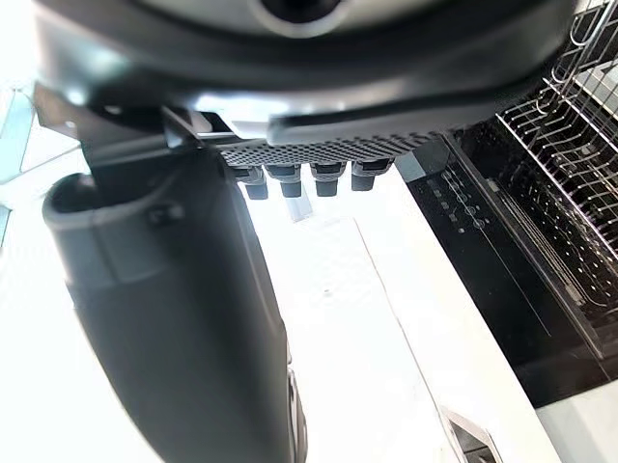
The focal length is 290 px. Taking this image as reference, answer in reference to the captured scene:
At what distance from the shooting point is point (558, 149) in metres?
0.48

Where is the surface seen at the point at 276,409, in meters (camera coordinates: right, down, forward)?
(-0.009, 0.040, 0.067)

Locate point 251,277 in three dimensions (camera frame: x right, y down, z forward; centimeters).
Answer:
(-1.3, 0.9, 6.0)

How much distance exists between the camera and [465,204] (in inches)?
17.92

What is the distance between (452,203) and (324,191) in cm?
37.0

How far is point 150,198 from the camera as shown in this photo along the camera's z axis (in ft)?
0.15

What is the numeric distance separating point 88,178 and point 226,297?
30 millimetres

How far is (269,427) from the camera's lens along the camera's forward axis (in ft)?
0.22

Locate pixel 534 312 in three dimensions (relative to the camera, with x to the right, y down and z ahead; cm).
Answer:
(28.7, 9.8, 37.7)

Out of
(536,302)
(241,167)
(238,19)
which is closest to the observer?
(238,19)

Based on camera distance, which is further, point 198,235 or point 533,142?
point 533,142

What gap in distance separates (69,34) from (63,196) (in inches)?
0.91

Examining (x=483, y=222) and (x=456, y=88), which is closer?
(x=456, y=88)

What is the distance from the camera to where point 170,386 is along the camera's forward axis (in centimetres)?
5.4

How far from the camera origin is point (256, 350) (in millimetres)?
61

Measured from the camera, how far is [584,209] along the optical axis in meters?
0.43

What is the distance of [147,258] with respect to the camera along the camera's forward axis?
0.05 metres

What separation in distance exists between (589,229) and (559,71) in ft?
0.97

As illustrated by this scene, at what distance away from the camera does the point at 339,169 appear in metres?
0.12

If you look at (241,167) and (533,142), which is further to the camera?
(533,142)

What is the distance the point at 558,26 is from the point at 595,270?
0.51m

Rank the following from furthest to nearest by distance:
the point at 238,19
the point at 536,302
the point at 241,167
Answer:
the point at 536,302 → the point at 241,167 → the point at 238,19

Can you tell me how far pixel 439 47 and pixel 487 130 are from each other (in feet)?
1.88
